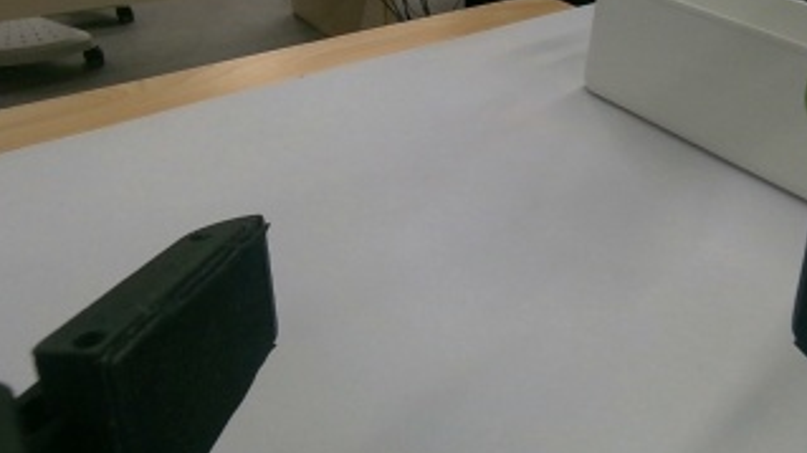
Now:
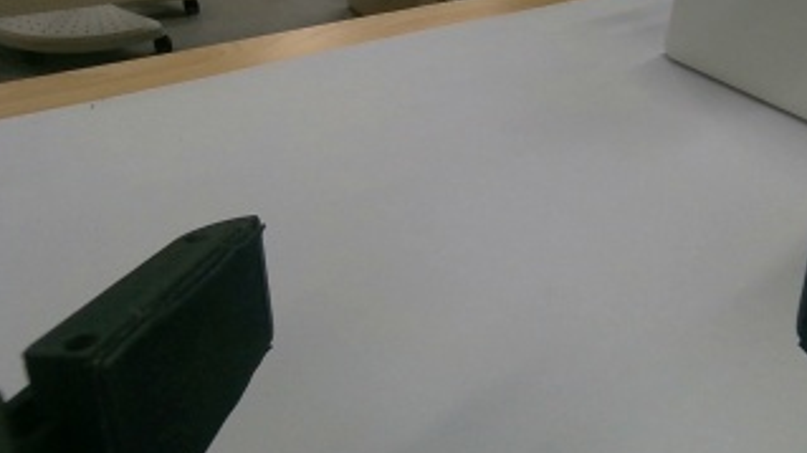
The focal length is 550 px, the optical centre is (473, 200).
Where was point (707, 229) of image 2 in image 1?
[612, 278]
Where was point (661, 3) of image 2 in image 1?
[585, 32]
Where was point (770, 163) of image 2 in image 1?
[679, 202]
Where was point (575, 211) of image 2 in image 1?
[483, 266]
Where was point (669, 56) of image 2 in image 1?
[588, 89]
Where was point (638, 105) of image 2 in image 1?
[556, 143]
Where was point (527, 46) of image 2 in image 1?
[450, 81]
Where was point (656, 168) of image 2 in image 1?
[567, 213]
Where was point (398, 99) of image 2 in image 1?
[312, 146]
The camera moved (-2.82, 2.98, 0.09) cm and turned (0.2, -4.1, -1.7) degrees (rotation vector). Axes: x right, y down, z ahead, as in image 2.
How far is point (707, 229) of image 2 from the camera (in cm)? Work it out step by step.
In image 1: (612, 278)
Lens distortion: small
Without the rotation = (612, 278) rotated by (-0.2, 4.1, 1.7) degrees = (652, 286)
Parallax in y = 286 - 229 = 57 px
Pixels from centre = 286 - 200 = 86 px
Depth = (focal length * move down - pixels from centre * move ahead) / parallax = (550 * 2.98 - 86 * 0.09) / 57 = (1639 - 7.74) / 57 = 1631.26 / 57 = 28.6 cm
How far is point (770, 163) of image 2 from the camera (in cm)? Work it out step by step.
In image 1: (679, 202)
Lens distortion: small
Without the rotation = (679, 202) rotated by (-0.2, 4.1, 1.7) degrees = (725, 211)
Parallax in y = 211 - 163 = 48 px
Pixels from centre = 211 - 200 = 11 px
Depth = (focal length * move down - pixels from centre * move ahead) / parallax = (550 * 2.98 - 11 * 0.09) / 48 = (1639 - 0.99) / 48 = 1638.01 / 48 = 34.1 cm
